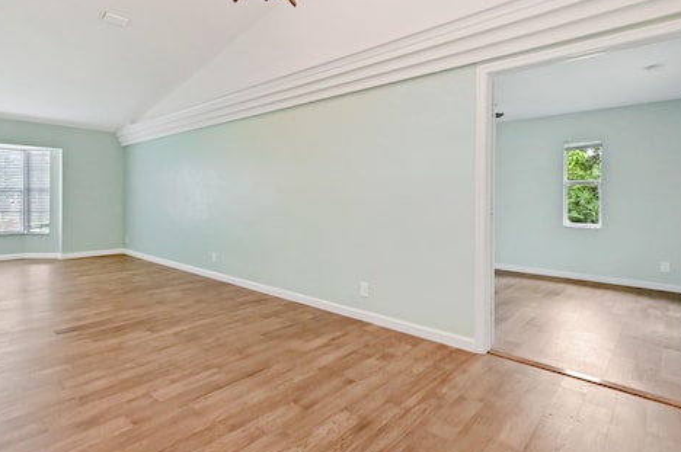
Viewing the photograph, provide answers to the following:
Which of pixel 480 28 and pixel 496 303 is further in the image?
pixel 496 303

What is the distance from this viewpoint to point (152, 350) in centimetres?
280

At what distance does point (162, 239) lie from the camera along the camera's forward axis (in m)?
6.27

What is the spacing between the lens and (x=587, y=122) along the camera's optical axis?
608 cm

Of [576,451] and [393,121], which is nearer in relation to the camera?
[576,451]

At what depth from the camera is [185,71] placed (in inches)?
201

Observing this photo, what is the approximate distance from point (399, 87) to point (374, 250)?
1.53m

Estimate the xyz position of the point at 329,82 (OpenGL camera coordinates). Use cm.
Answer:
(-13, 150, -377)

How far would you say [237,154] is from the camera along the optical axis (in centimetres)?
488

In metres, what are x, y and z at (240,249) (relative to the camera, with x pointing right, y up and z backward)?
(-1.37, -0.30, -4.90)

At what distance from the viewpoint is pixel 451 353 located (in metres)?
3.07

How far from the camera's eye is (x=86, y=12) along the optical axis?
3595mm

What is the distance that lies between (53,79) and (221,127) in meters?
2.48

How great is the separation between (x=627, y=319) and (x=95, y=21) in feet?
21.5

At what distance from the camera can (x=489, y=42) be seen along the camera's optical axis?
289cm

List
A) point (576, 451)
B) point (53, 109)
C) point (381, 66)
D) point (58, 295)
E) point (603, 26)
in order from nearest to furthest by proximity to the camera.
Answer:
point (576, 451), point (603, 26), point (381, 66), point (58, 295), point (53, 109)

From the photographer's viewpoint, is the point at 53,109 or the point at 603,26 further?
the point at 53,109

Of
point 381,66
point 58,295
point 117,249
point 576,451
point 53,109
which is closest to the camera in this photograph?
point 576,451

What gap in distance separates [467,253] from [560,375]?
3.24 feet

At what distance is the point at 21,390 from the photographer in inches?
83.5

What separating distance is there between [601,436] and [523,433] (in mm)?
390

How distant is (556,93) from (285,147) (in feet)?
11.9

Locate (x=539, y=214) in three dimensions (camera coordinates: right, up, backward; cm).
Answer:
(323, 23, -665)
